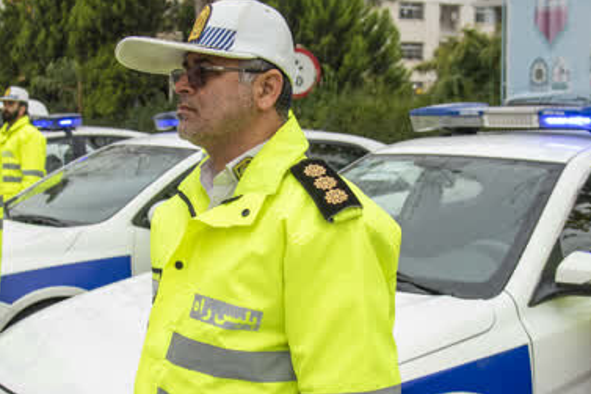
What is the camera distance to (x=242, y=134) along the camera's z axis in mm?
1861

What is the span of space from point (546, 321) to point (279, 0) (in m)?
14.8

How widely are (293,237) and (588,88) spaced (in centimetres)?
1049

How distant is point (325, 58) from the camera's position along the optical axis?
56.9 feet

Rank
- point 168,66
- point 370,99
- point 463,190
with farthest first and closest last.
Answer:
1. point 370,99
2. point 463,190
3. point 168,66

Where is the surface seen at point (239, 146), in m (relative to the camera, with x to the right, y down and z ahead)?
(-0.12, -0.11, 1.87)

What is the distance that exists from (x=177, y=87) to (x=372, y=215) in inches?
19.5

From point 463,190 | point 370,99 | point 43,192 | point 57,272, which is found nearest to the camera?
point 463,190

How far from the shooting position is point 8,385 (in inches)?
117

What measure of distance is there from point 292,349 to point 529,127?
2669 millimetres

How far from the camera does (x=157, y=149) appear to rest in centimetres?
599

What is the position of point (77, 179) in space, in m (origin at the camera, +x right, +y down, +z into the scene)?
(-1.49, -0.12, 5.96)

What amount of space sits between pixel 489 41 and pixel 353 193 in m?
17.3

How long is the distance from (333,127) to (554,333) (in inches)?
351

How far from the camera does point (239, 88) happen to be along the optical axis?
1.82 meters

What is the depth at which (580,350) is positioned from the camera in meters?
3.21

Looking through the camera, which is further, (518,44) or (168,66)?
(518,44)

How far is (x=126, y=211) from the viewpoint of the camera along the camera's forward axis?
5348 millimetres

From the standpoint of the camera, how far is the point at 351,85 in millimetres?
17235

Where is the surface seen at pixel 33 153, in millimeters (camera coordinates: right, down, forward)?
(-2356, -394, 7848)

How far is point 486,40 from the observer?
18833 mm

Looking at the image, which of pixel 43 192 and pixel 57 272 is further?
pixel 43 192

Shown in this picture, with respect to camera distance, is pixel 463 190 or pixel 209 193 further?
pixel 463 190
